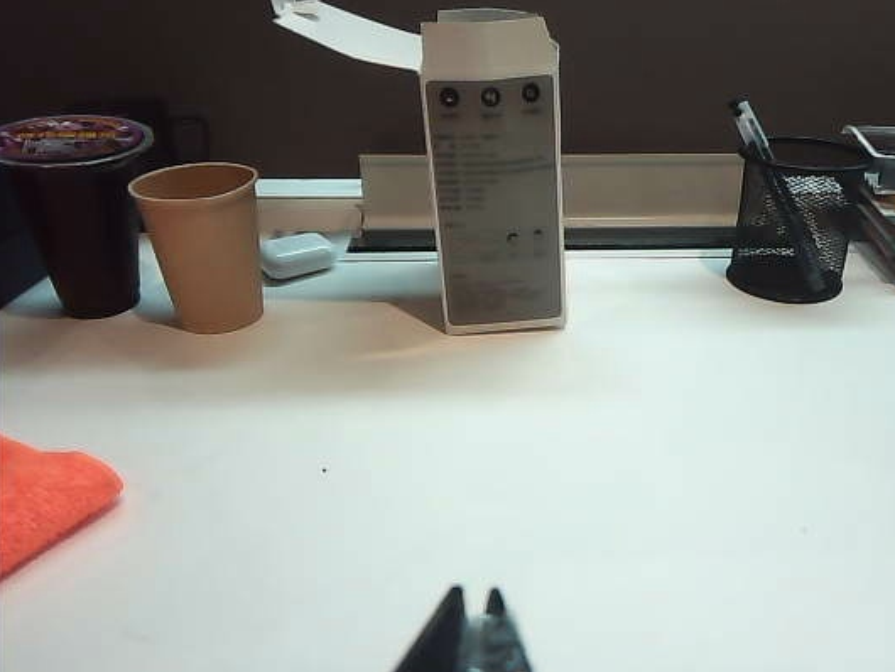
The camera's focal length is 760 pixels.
Check the distance from my fingertips to the orange cloth at 44,493. [metres] Leave out the unit.
0.314
